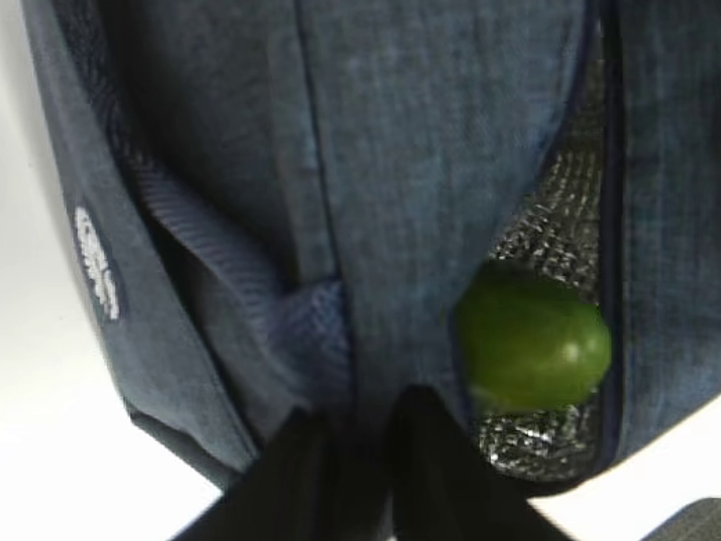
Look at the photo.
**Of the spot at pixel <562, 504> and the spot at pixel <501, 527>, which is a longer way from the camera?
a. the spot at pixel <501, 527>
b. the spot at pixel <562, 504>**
b. the spot at pixel <562, 504>

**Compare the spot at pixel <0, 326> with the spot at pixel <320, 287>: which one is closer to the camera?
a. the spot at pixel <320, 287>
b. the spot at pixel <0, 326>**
a. the spot at pixel <320, 287>

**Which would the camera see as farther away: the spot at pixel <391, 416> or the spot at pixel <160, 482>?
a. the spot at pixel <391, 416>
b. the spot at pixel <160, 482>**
b. the spot at pixel <160, 482>

